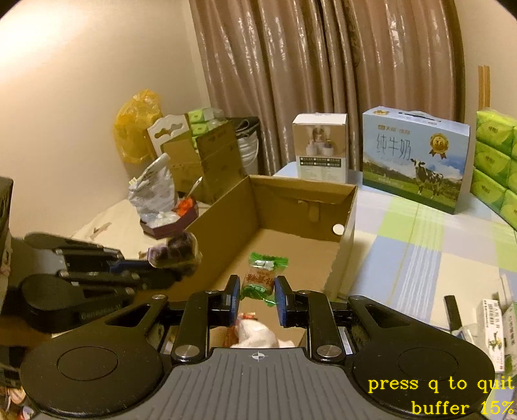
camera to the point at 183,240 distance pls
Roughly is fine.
approximately 222 mm
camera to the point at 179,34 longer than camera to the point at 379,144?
yes
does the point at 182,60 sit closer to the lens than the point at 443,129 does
no
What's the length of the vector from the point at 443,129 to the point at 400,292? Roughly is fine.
approximately 361 mm
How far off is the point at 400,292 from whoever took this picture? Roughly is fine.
approximately 338 mm
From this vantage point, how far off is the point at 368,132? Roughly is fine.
approximately 532 mm
